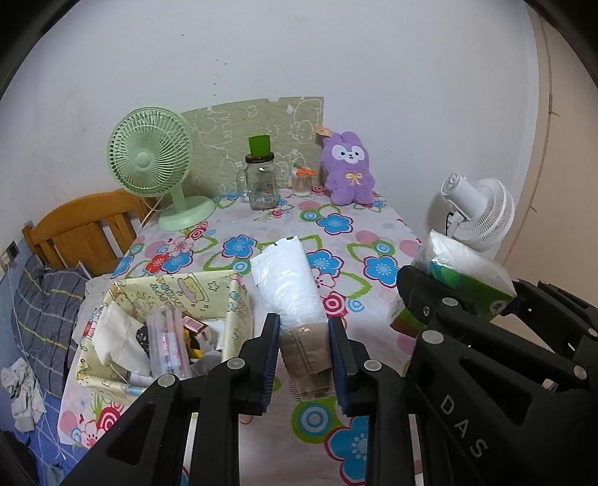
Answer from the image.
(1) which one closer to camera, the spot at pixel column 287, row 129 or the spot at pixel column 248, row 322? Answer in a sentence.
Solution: When the spot at pixel column 287, row 129 and the spot at pixel column 248, row 322 are compared by distance to the camera, the closer is the spot at pixel column 248, row 322.
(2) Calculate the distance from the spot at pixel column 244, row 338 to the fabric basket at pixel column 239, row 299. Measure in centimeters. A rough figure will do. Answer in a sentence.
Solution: The vector from the spot at pixel column 244, row 338 to the fabric basket at pixel column 239, row 299 has a length of 4 cm.
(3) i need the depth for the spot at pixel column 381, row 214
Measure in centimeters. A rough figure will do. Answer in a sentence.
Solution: Along the camera's viewing axis, the spot at pixel column 381, row 214 is 55 cm out.
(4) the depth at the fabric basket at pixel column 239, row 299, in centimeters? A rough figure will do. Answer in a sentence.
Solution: From the lens, the fabric basket at pixel column 239, row 299 is about 24 cm away.
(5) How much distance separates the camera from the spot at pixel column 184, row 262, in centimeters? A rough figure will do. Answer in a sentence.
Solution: Relative to the camera, the spot at pixel column 184, row 262 sits at a depth of 43 cm.
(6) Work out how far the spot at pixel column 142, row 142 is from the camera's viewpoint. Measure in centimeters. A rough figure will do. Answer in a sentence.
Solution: The spot at pixel column 142, row 142 sits 33 cm from the camera.
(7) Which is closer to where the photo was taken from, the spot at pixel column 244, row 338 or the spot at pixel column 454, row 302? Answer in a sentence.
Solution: From the camera's viewpoint, the closer of the spot at pixel column 244, row 338 and the spot at pixel column 454, row 302 is the spot at pixel column 454, row 302.
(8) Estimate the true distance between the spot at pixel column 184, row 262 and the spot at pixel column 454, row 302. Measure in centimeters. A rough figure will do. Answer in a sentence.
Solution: The spot at pixel column 184, row 262 and the spot at pixel column 454, row 302 are 46 cm apart.
